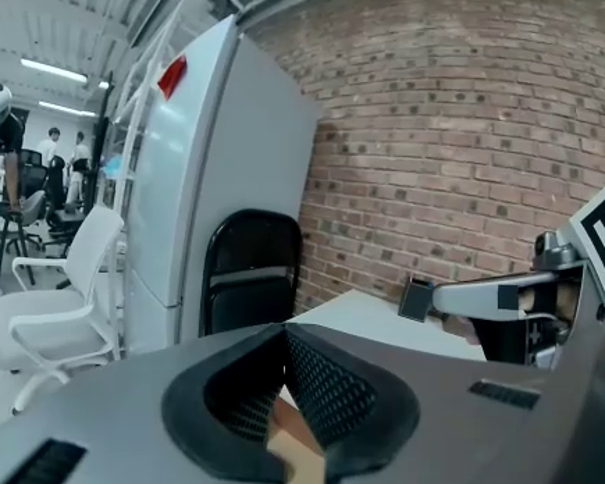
Depth-wise, of the point at [170, 187] and the point at [372, 306], the nearer is the point at [170, 187].
Judging by eye, the point at [436, 93] is 0.646 metres from the camera.
The distance separating the point at [170, 187] and the point at [372, 306] is roughly 0.723 metres.
The photo places the point at [335, 152] at a depth of 0.895 metres.
The point at [253, 39] appears at a camera distance of 1.226 metres.
From the camera's viewpoint, the closer of the point at [251, 86] and the point at [383, 32] is the point at [251, 86].
Measured point to point, the point at [335, 152] and the point at [251, 86] are 0.486 metres apart.
